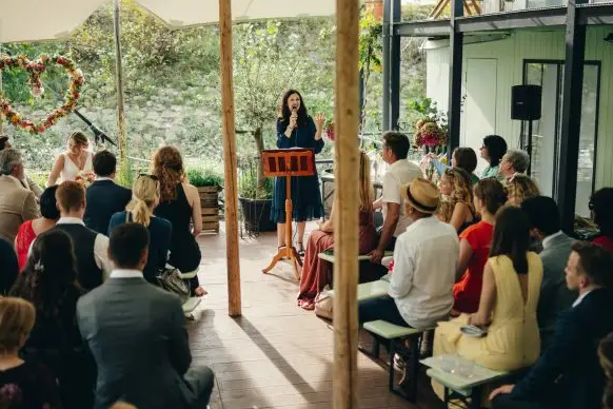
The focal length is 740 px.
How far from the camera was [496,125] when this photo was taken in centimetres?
1177

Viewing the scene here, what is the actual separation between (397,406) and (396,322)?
597mm

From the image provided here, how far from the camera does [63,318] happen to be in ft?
11.8

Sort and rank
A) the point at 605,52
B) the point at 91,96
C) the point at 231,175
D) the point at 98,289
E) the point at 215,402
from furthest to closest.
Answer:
the point at 91,96
the point at 605,52
the point at 231,175
the point at 215,402
the point at 98,289

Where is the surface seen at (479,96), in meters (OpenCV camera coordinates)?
(2.83, -1.76, 12.09)

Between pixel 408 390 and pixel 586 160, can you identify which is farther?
pixel 586 160

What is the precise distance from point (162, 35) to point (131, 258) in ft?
52.7

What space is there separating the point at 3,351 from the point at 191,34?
1669cm

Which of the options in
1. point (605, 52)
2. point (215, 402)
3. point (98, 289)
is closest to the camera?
point (98, 289)

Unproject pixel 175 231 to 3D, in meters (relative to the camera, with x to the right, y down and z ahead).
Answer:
(-1.07, 0.22, 5.99)

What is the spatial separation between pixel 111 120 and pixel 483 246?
1490cm

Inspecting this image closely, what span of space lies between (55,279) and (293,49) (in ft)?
54.4

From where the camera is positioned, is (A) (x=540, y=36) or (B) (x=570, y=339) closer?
(B) (x=570, y=339)

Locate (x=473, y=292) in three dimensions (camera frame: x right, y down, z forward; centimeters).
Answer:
(111, 58, 495)

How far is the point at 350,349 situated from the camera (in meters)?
3.49

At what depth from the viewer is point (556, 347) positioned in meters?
3.38

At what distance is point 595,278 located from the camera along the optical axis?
11.1ft

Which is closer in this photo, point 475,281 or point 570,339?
point 570,339

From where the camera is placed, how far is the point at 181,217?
5998 mm

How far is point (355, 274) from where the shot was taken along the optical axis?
3.41 meters

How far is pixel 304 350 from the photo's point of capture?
5653 mm

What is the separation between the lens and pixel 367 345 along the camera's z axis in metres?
5.75

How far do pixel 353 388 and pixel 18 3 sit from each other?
208 inches
